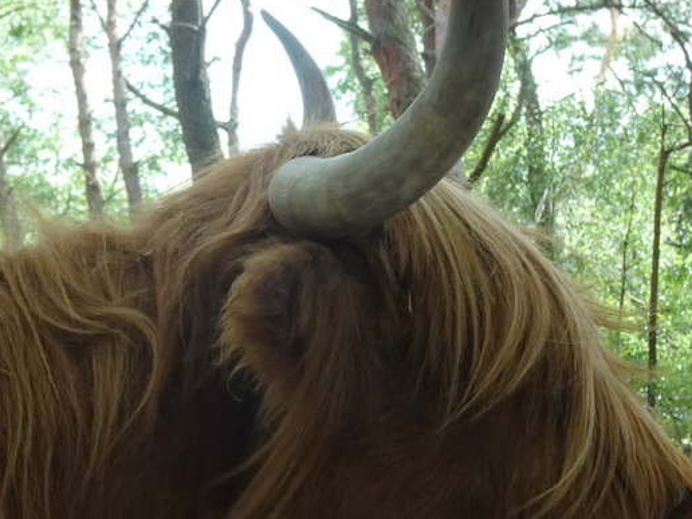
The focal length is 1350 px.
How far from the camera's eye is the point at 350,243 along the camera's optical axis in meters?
2.35

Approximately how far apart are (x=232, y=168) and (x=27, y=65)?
137 feet

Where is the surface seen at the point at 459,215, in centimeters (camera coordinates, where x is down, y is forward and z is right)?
(-8, 255, 21)

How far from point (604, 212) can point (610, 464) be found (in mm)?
24787

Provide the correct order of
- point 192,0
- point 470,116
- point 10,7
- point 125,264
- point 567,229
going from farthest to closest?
point 10,7
point 567,229
point 192,0
point 125,264
point 470,116

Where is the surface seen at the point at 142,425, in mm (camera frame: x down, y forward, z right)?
(282, 2255, -343)

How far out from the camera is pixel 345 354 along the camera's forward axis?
7.49 feet

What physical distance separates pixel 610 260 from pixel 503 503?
1969 cm

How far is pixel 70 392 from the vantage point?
227 centimetres

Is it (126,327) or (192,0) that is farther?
(192,0)

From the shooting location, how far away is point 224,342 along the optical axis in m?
2.18

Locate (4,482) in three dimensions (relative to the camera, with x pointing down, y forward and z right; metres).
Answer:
(0.37, 2.16, -0.56)

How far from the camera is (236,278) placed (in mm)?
2266

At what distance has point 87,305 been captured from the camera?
2.38 metres

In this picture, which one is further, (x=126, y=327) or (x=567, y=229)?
(x=567, y=229)

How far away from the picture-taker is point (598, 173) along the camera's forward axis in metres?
27.1

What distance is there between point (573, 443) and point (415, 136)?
70 cm

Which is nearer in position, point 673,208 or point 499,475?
point 499,475

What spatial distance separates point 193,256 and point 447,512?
2.09 feet

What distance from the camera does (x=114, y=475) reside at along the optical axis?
88.2 inches

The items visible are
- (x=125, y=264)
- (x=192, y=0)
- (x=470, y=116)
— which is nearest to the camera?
(x=470, y=116)

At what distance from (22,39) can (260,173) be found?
39.3 m

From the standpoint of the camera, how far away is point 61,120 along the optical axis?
1781 inches
